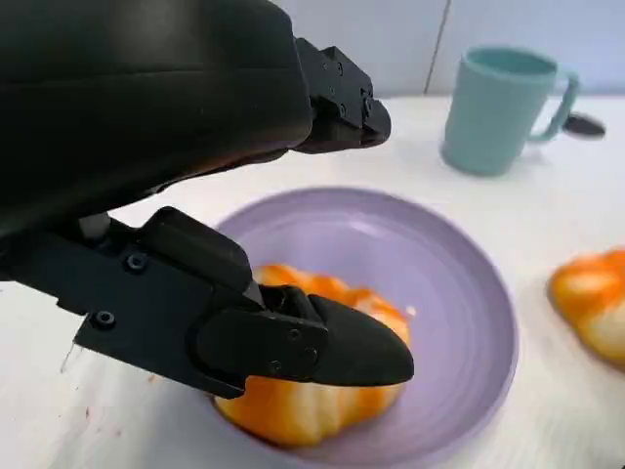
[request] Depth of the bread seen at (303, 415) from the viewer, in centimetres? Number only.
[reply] 16.2
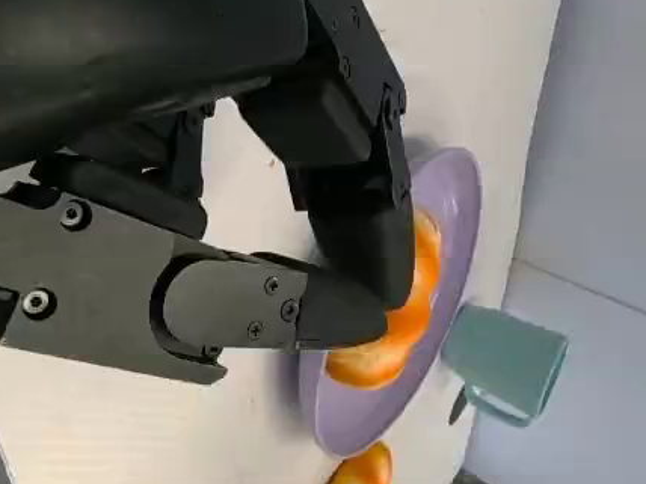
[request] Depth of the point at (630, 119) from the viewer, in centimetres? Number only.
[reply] 54.6
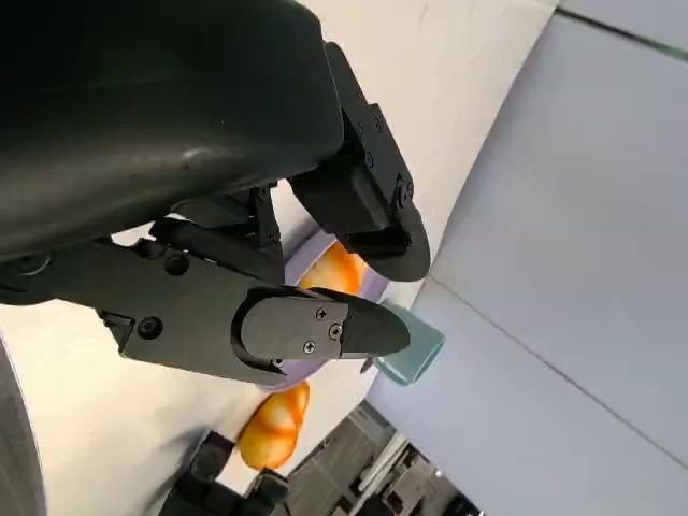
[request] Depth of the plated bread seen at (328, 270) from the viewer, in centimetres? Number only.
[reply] 33.3
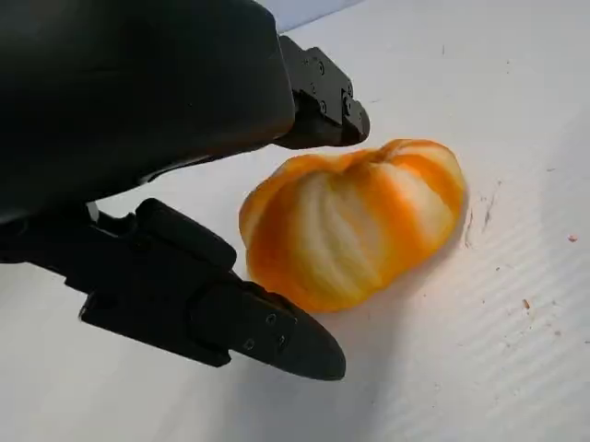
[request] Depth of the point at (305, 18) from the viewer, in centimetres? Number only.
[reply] 50.9
